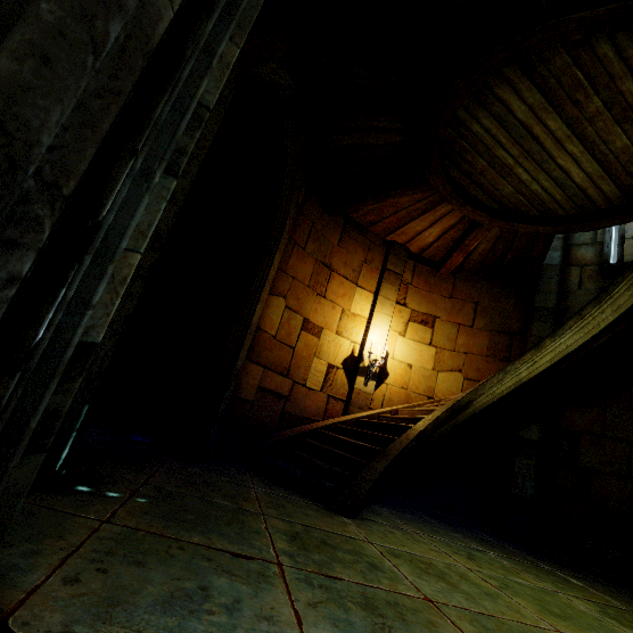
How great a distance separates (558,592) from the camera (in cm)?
393

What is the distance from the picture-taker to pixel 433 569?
3.33m

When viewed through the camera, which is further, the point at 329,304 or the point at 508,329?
the point at 508,329

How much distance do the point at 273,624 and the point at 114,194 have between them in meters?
1.94

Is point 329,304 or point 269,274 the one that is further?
point 329,304

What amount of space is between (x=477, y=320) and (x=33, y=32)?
933cm

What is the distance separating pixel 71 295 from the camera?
116 cm

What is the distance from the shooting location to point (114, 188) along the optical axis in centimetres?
120

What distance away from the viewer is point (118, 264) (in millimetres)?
1328

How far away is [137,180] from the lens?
1.36m

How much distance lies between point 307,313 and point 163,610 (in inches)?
244

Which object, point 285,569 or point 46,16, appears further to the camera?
point 285,569

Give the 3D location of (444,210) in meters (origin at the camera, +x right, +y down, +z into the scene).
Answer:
(2.58, -2.14, 7.35)

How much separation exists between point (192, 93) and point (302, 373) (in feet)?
20.5

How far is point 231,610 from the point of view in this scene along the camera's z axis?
1.67 m

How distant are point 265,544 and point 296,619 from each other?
3.14 feet

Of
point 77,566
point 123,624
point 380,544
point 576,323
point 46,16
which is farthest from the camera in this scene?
point 576,323

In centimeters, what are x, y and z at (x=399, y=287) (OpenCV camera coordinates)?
(197, -69, 868)

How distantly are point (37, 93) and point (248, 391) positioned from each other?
20.9ft

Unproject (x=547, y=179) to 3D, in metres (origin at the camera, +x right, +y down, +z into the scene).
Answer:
(3.53, -2.10, 5.59)

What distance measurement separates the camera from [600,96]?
4283mm

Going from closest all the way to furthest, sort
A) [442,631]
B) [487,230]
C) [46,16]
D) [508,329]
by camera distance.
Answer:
[46,16] < [442,631] < [487,230] < [508,329]

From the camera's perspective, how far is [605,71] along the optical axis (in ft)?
13.2
